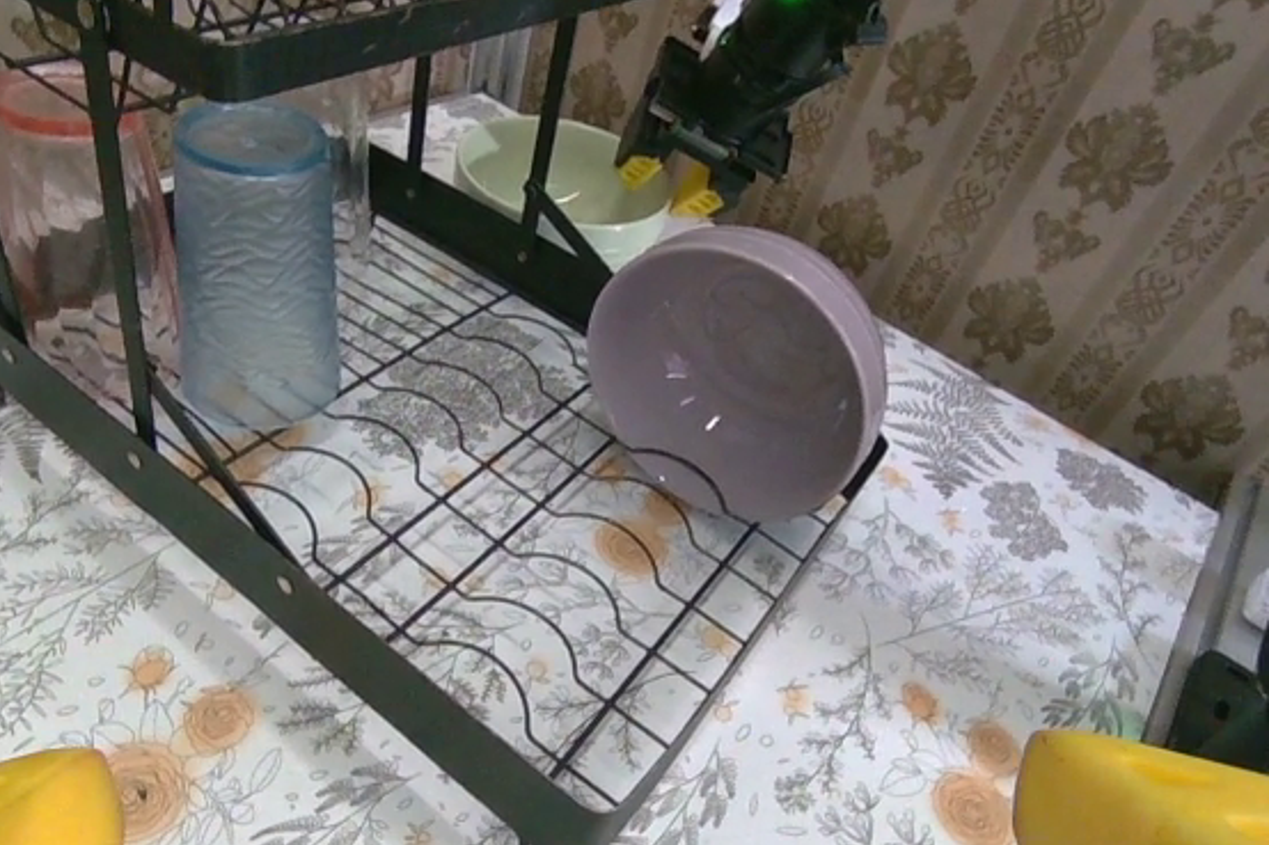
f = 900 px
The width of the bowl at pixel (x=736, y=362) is 15.4 centimeters.
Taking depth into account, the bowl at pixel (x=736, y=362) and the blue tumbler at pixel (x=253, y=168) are 25.1 centimeters apart.
